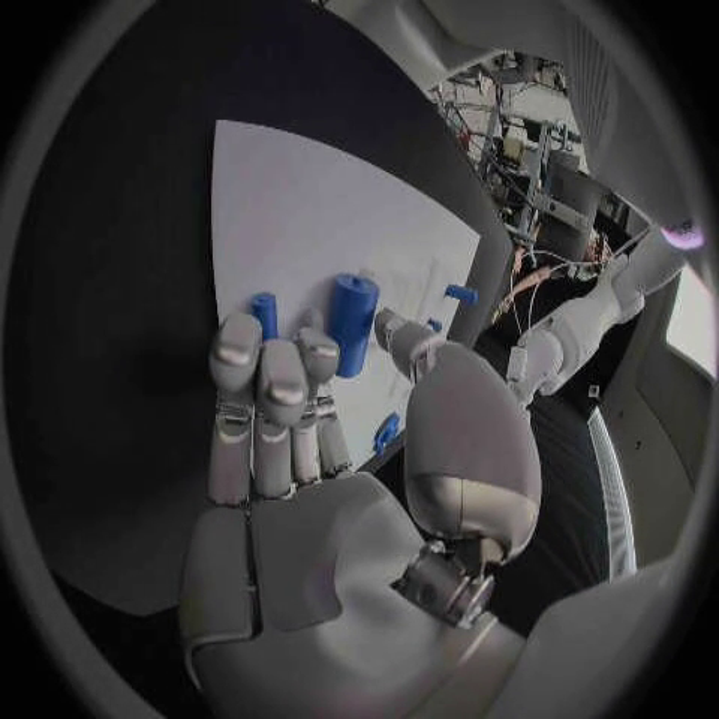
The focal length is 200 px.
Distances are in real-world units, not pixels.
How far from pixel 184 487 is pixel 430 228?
1.053 ft

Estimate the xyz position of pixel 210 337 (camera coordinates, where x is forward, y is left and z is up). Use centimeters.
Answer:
(10.7, 8.9, 1.0)

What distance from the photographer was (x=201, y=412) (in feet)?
0.396

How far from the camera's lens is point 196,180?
0.065m

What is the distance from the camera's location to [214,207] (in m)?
0.075

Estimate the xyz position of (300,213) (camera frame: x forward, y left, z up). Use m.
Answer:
(0.106, 0.031, 0.069)

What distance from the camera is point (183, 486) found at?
0.429 feet

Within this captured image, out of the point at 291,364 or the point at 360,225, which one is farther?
the point at 360,225

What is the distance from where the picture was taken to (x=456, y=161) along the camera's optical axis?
17.1 centimetres

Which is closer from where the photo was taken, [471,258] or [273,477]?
[273,477]

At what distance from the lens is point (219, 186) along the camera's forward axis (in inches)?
2.80

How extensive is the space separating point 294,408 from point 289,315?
8.0 cm

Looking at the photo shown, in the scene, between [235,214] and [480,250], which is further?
[480,250]

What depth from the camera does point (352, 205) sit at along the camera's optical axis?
0.410 ft

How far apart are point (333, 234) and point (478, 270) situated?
0.381m

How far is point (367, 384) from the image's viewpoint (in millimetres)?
248

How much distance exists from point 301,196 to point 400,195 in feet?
0.296

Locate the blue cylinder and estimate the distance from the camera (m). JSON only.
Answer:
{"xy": [352, 321], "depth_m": 0.143}
